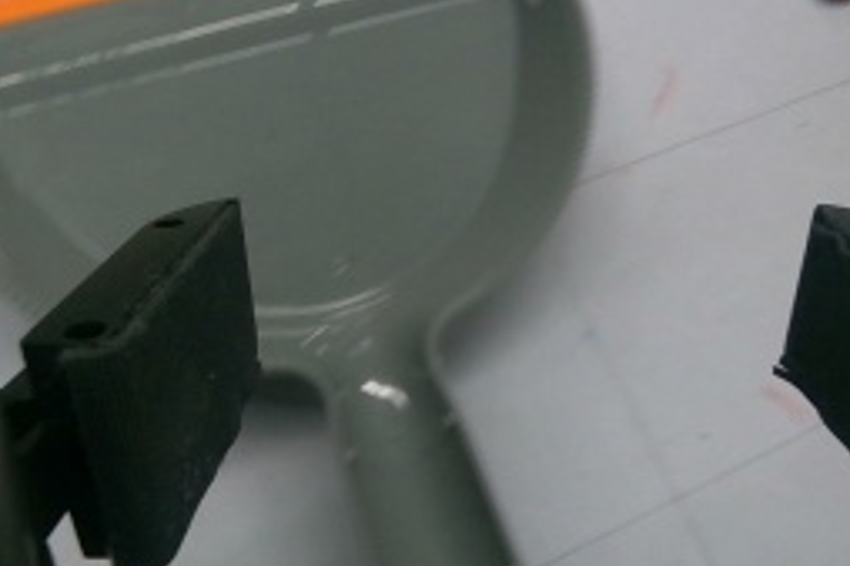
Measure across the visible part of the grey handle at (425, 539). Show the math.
True size: about 2.9 cm
Edges: (378, 555), (492, 517)
Apparent size = sqrt((492 - 378)^2 + (555 - 517)^2) = 120 px
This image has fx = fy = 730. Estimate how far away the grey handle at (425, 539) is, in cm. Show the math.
Depth = focal length * true size / apparent size = 730 * 2.9 / 120 = 17.6 cm
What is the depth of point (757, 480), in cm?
19.2
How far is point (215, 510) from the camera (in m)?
0.177
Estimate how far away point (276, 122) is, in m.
0.212
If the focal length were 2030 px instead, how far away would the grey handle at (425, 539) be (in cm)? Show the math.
Depth = focal length * true size / apparent size = 2030 * 2.9 / 120 = 49.1 cm
